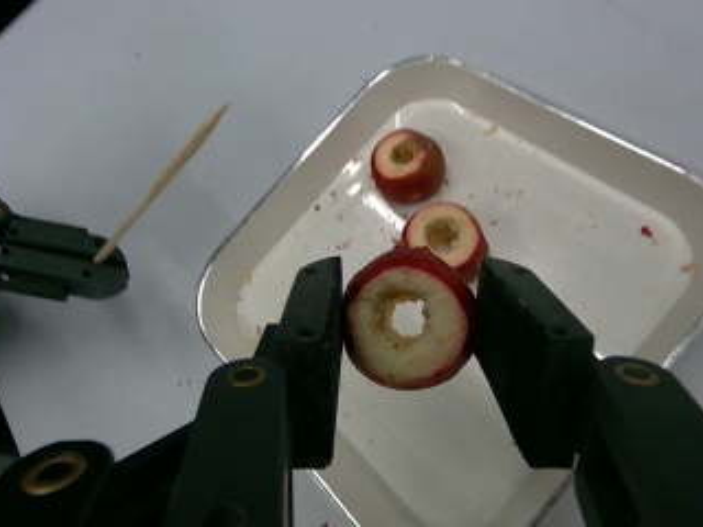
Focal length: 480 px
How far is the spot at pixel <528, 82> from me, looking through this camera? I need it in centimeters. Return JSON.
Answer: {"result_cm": 19.7}
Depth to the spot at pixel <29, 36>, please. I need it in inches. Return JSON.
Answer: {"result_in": 14.8}
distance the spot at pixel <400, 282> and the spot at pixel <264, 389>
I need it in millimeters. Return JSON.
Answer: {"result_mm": 30}
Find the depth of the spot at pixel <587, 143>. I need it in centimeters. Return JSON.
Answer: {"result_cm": 16.4}
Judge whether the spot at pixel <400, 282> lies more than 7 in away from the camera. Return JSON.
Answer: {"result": false}
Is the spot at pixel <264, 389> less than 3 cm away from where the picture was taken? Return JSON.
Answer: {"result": false}
